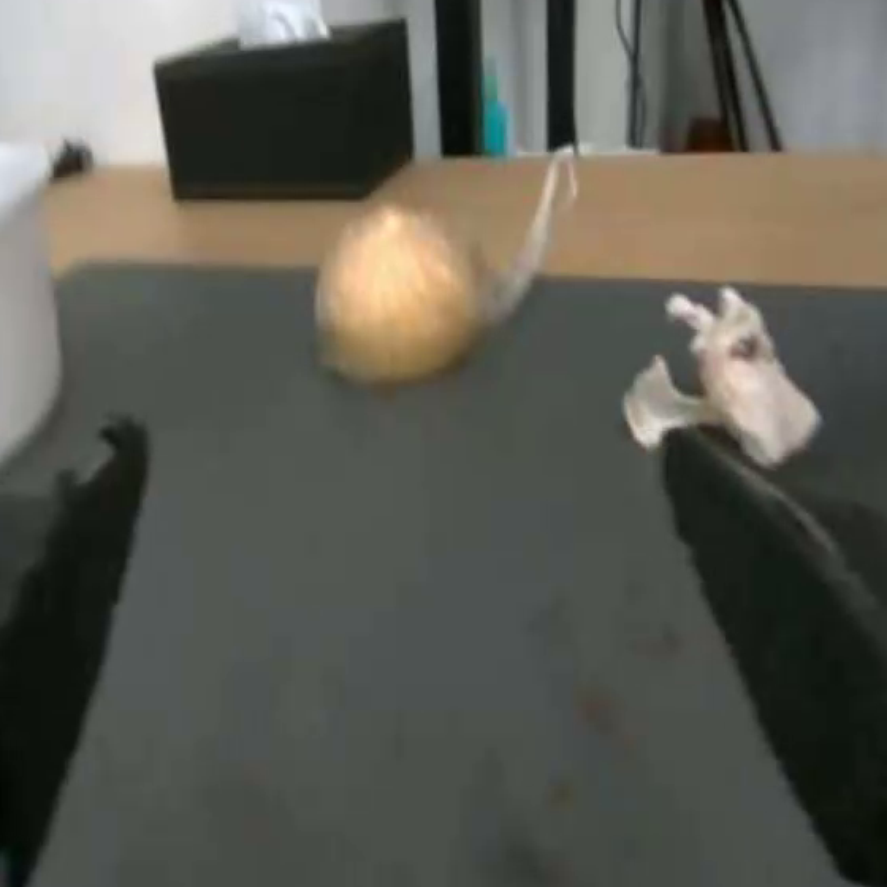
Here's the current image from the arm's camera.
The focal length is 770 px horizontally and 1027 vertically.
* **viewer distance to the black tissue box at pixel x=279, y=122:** 0.66 m.
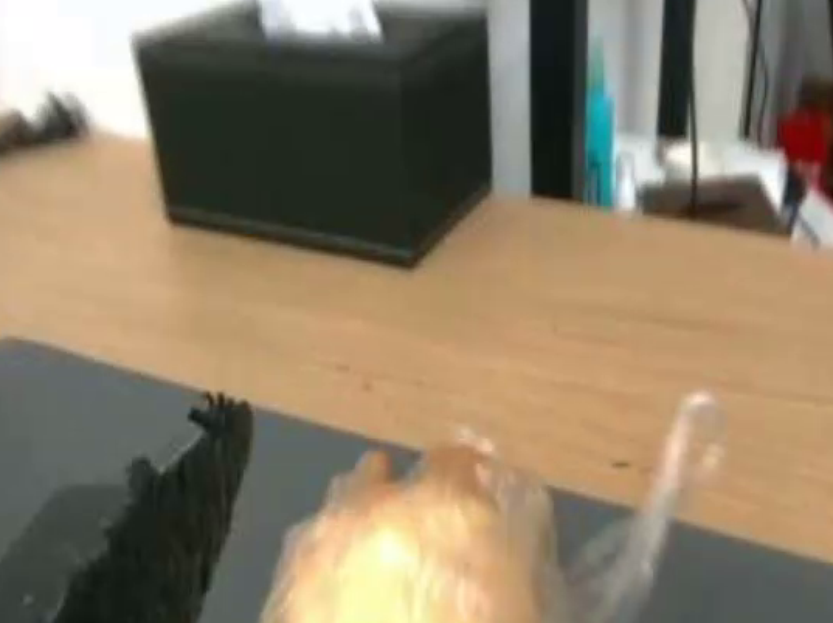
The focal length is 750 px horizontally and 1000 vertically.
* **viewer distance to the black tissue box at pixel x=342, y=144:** 0.44 m.
